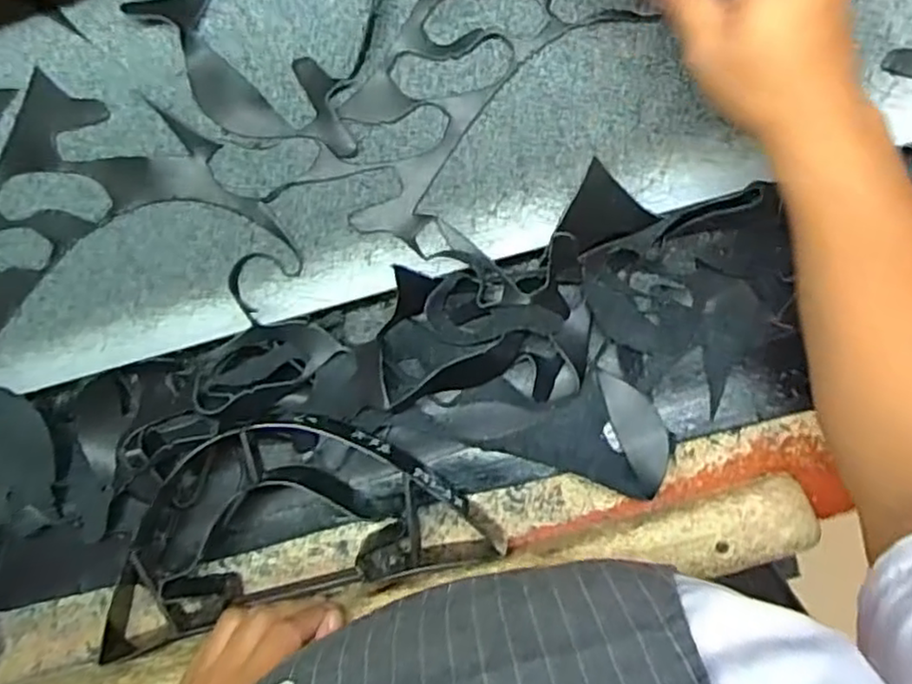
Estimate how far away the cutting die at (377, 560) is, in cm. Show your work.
Edge pixels: (98, 656), (508, 543)
Actual span: about 28.2 cm
Span in pixels = sqrt((508 - 98)^2 + (656 - 543)^2) = 425 px
Focal length: about 690 px
Depth = focal length * actual span / span in pixels = 690 * 28.2 / 425 = 45.8 cm
